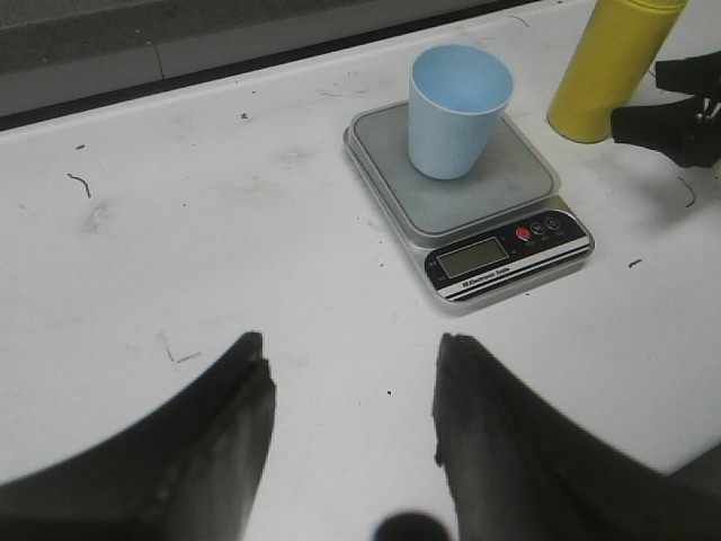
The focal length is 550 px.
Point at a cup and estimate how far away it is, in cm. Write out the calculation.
Location: (462, 85)
Endpoints: (458, 177), (462, 45)
Span in the image = √((462 − 458)² + (177 − 45)²) = 132 px
True span ≈ 9.9 cm
Distance = focal length × true span ÷ span in the image = 550 × 9.9 ÷ 132 = 41.2 cm
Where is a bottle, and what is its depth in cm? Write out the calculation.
Location: (626, 30)
Endpoints: (580, 41), (641, 77)
Span in the image = √((641 − 580)² + (77 − 41)²) = 71 px
True span ≈ 6.1 cm
Distance = focal length × true span ÷ span in the image = 550 × 6.1 ÷ 71 = 47.3 cm
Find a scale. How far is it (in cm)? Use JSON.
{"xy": [487, 236], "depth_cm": 44.1}
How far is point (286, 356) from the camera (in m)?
0.396
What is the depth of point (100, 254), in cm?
43.4
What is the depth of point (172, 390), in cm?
37.7
